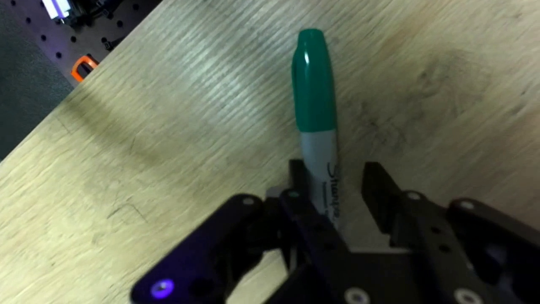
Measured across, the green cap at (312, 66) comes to 2 centimeters.
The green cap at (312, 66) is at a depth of 16 centimeters.
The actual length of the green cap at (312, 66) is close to 5 centimeters.
